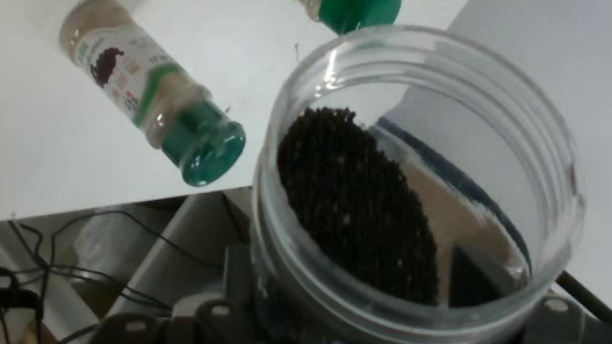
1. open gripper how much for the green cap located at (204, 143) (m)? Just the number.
0.034
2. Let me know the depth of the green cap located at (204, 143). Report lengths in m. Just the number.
0.313
